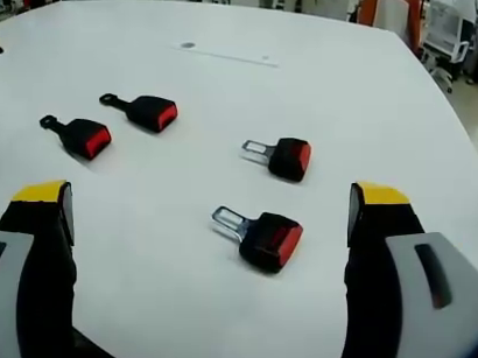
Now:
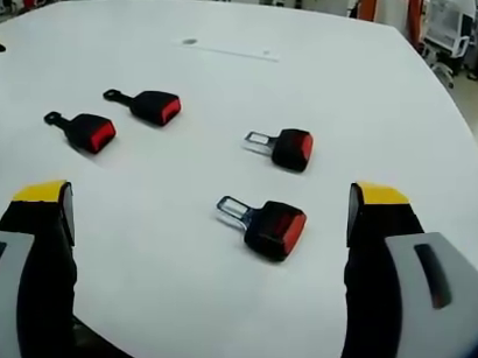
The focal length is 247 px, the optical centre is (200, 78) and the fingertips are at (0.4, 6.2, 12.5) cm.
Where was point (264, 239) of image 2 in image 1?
[260, 251]
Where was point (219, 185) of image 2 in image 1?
[215, 195]
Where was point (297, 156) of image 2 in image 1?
[295, 166]
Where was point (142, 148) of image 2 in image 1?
[138, 155]
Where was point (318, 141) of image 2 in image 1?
[316, 150]
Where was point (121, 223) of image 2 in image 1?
[116, 230]
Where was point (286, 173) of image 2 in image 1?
[283, 183]
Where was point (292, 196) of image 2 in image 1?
[288, 207]
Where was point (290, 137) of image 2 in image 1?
[288, 146]
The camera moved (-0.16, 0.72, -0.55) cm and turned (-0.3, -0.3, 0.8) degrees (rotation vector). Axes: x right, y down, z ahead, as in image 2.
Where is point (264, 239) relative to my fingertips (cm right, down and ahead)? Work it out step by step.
In image 1: (260, 251)
Lens distortion: too large to triangulate
Estimated depth ≈ 17.9 cm
Right of the camera ≈ 5.7 cm
Down from the camera ≈ 14.2 cm
From the fingertips = (right, down, depth) - fingertips = (5.7, 14.2, 17.9) - (0.4, 6.2, 12.5) = (5.3, 8.0, 5.4) cm
Between the fingers? no
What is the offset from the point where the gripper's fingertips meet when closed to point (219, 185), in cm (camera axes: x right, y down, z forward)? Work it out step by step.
In image 1: (215, 195)
Lens distortion: too large to triangulate
Estimated depth ≈ 26.6 cm
Right of the camera ≈ 2.2 cm
Down from the camera ≈ 12.5 cm
From the fingertips = (right, down, depth) - fingertips = (2.2, 12.5, 26.6) - (0.4, 6.2, 12.5) = (1.8, 6.3, 14.1) cm
Between the fingers? no
